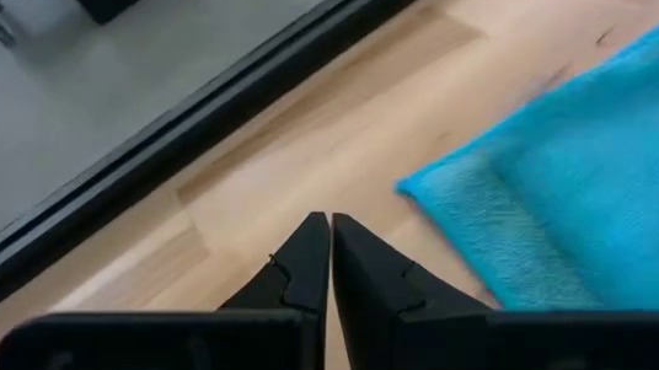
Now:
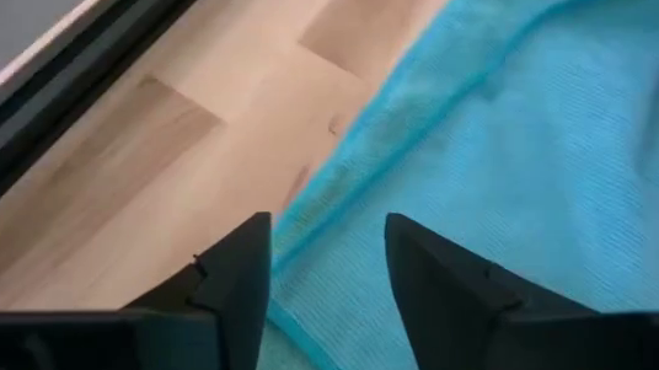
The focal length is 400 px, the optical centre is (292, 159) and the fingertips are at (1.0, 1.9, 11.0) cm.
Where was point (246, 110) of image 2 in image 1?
[510, 27]
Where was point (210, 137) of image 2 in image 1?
[471, 45]
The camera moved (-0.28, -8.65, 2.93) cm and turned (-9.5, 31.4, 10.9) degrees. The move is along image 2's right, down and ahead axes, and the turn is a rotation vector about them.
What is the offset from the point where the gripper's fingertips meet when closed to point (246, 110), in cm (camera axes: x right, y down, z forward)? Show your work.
Match in image 1: (510, 27)
Lens distortion: small
With the camera's turn undone = (510, 27) rotated by (9.5, -31.4, -10.9) degrees = (246, -50)
Shift in y = -50 - 110 = -160 px
Pixels from centre = -50 - 159 = -209 px
Depth = (focal length * move down - pixels from centre * move ahead) / shift = (400 * (-8.65) - (-209) * 2.93) / (-160) = (-3460 - (-612.37)) / (-160) = -2847.63 / (-160) = 17.8 cm
Right of the camera = (x - centre x) * depth / focal length = (246 - 292) * 17.8 / 400 = -2.0 cm
Down from the camera = (y - centre y) * depth / focal length = (110 - 159) * 17.8 / 400 = -2.2 cm
Offset = (right, down, depth) - fingertips = (-2.0, -2.2, 17.8) - (1.0, 1.9, 11.0) = (-3.0, -4.1, 6.8) cm
Between the fingers? no
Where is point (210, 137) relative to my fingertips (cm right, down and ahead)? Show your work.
Match in image 1: (471, 45)
Lens distortion: small
With the camera's turn undone = (471, 45) rotated by (9.5, -31.4, -10.9) degrees = (215, -32)
Shift in y = -32 - 137 = -169 px
Pixels from centre = -32 - 159 = -191 px
Depth = (focal length * move down - pixels from centre * move ahead) / shift = (400 * (-8.65) - (-191) * 2.93) / (-169) = (-3460 - (-559.63)) / (-169) = -2900.37 / (-169) = 17.2 cm
Right of the camera = (x - centre x) * depth / focal length = (210 - 292) * 17.2 / 400 = -3.5 cm
Down from the camera = (y - centre y) * depth / focal length = (137 - 159) * 17.2 / 400 = -0.9 cm
Offset = (right, down, depth) - fingertips = (-3.5, -0.9, 17.2) - (1.0, 1.9, 11.0) = (-4.5, -2.8, 6.2) cm
Between the fingers? no
